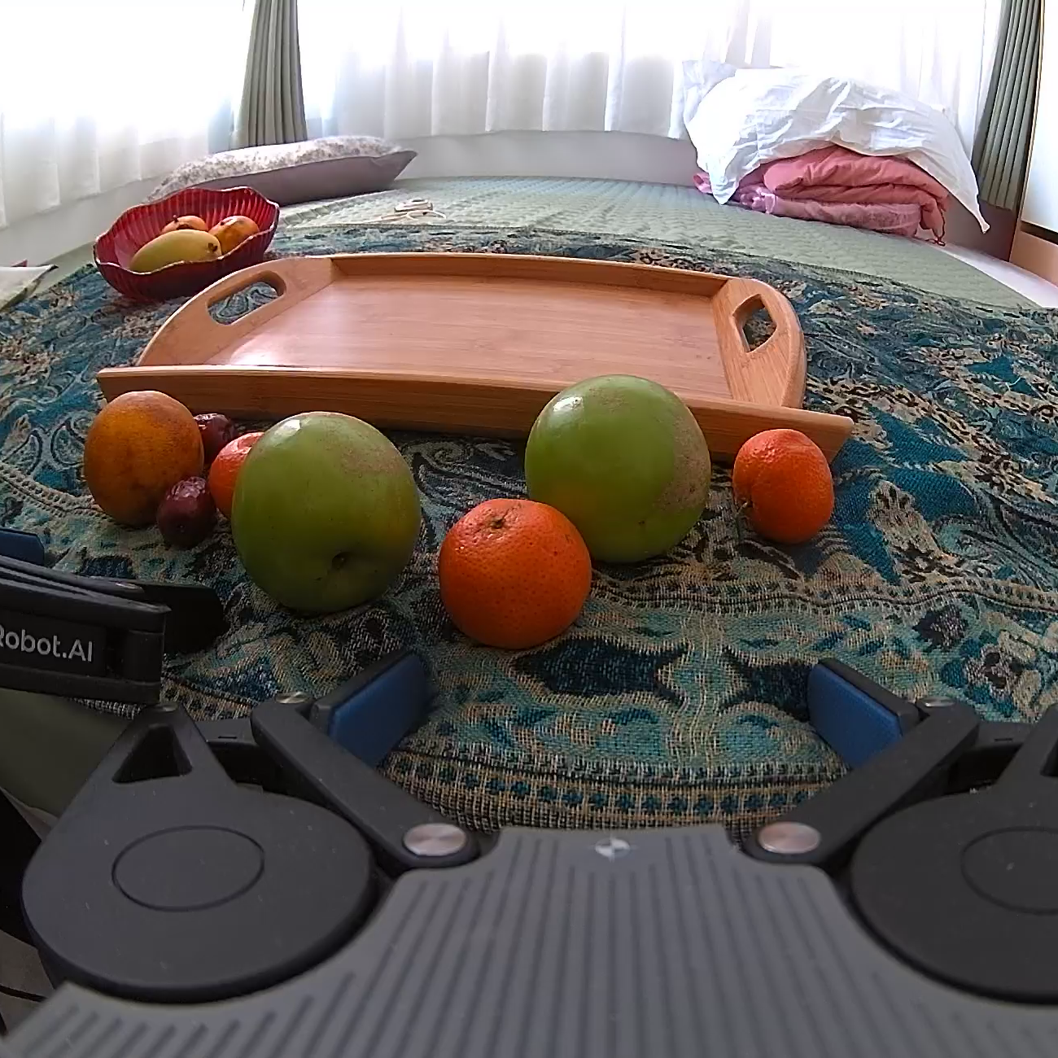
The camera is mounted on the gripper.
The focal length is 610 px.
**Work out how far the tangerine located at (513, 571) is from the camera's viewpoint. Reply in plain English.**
Measured from the camera, the tangerine located at (513, 571) is 14.5cm away.

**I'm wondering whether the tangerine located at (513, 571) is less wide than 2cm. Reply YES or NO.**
NO

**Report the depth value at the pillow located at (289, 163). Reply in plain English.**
Measured from the camera, the pillow located at (289, 163) is 109.0cm away.

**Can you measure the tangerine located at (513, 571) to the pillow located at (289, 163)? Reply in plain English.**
The distance separating the tangerine located at (513, 571) and the pillow located at (289, 163) is roughly 147.0cm.

